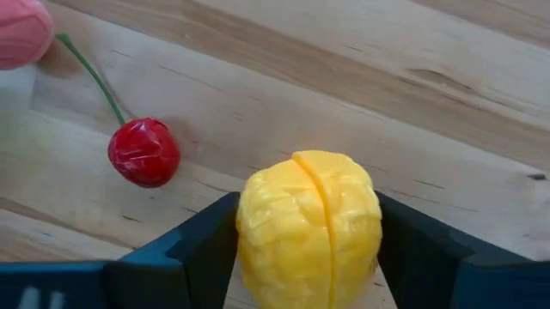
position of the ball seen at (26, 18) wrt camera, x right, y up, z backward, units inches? [-3.4, 1.9, -3.7]
